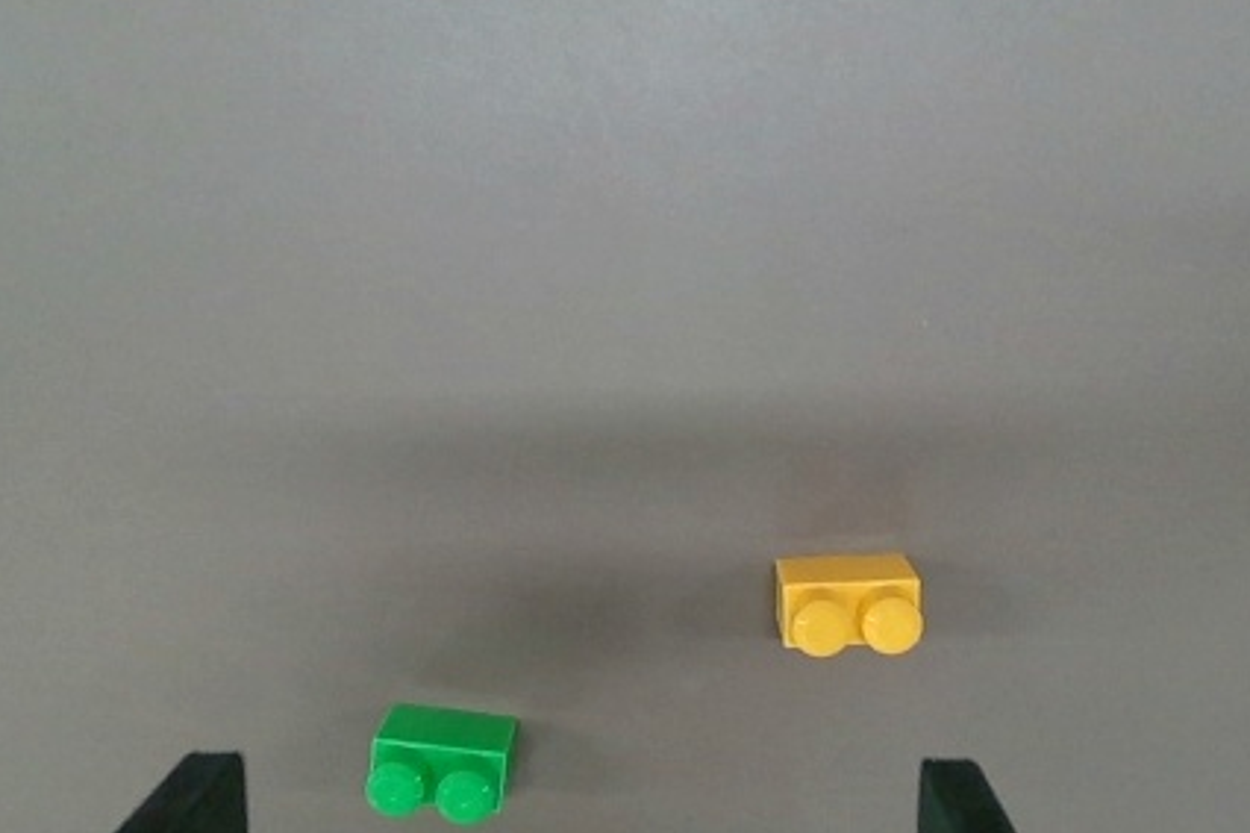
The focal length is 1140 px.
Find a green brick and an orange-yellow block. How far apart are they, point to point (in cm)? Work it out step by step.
Green brick: at (436, 757), depth ≈ 52.8 cm
Orange-yellow block: at (836, 601), depth ≈ 50.9 cm
Gap in the image plane ≈ 19.8 cm
Depth gap = 52.8 − 50.9 = 1.9 cm
Total distance = √(gap in the image plane² + depth gap²) = √(19.8² + 1.9²) = 19.9 cm
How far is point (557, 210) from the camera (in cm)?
52.7
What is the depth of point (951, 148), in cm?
52.2
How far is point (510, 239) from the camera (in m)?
0.529
